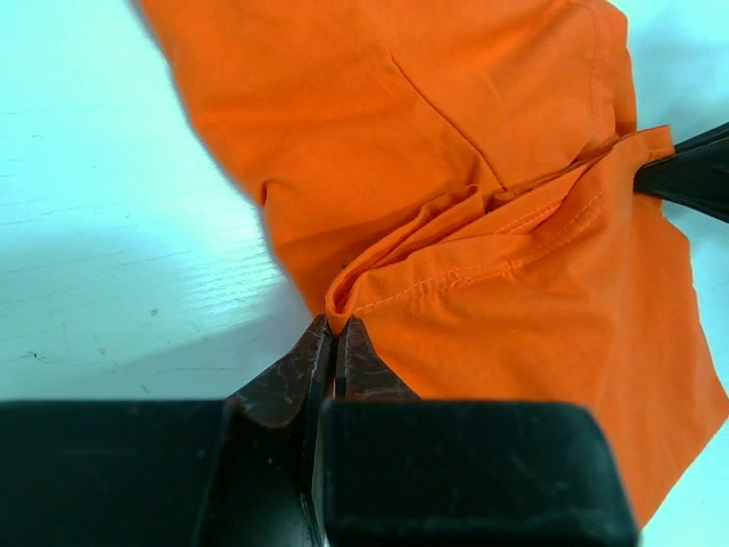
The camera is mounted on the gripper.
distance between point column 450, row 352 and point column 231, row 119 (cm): 12
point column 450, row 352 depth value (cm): 18
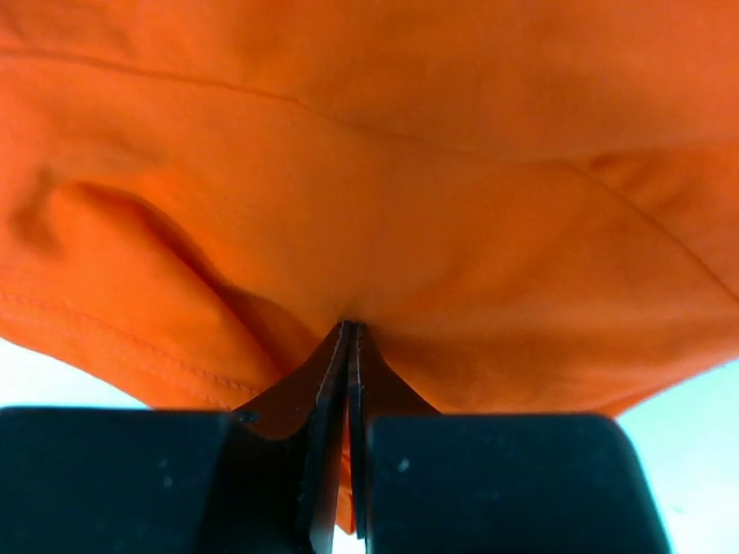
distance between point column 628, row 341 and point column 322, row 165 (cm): 10
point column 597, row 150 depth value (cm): 10
